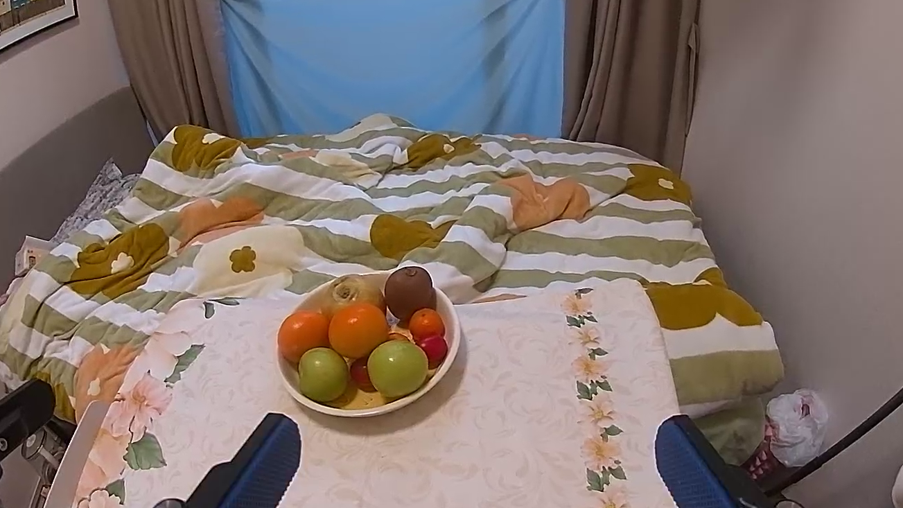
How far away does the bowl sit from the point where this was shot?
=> 0.400 meters.
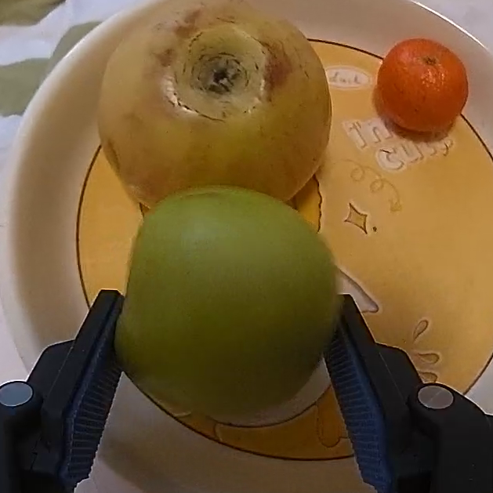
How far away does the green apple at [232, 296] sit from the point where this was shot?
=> 0.084 meters.
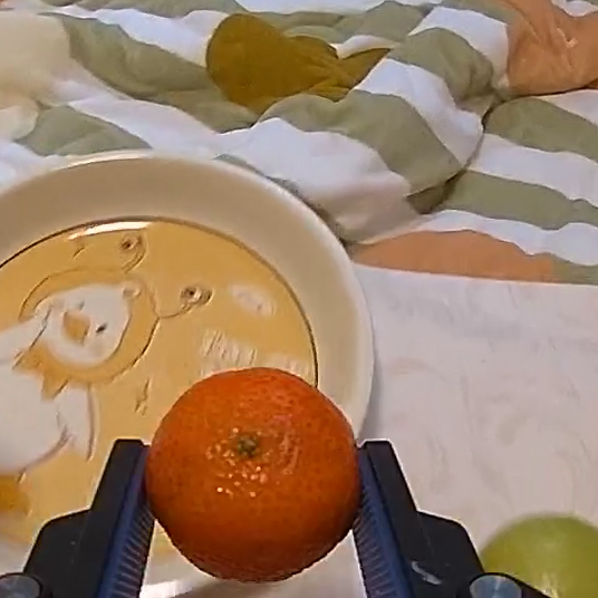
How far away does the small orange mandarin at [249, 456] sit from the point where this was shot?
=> 0.103 meters.
